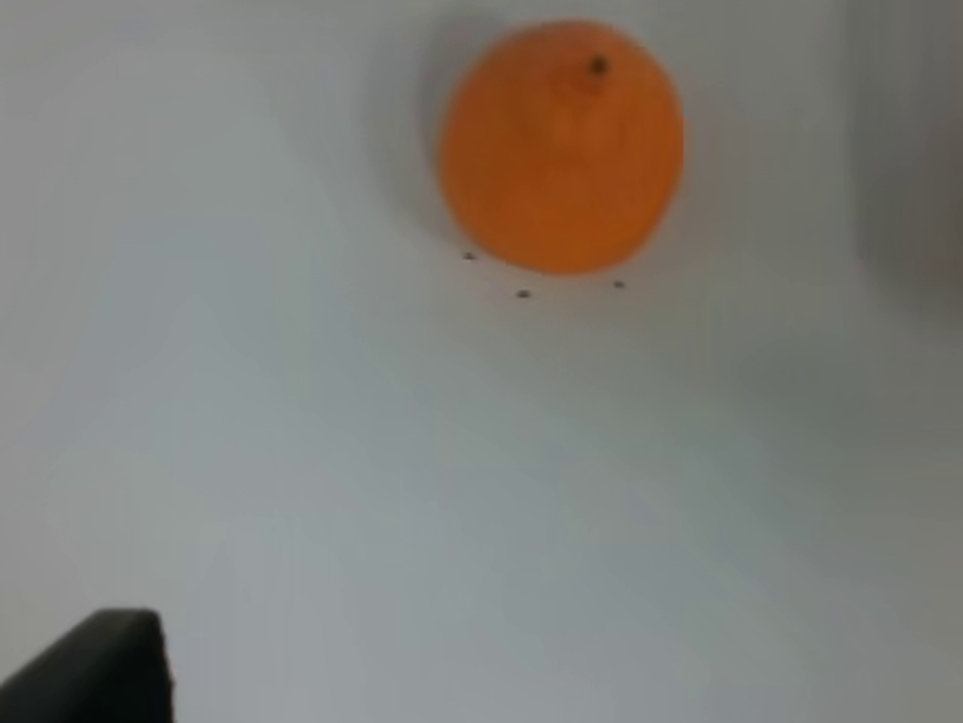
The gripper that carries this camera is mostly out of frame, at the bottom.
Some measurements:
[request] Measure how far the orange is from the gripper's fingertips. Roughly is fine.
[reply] about 12 inches
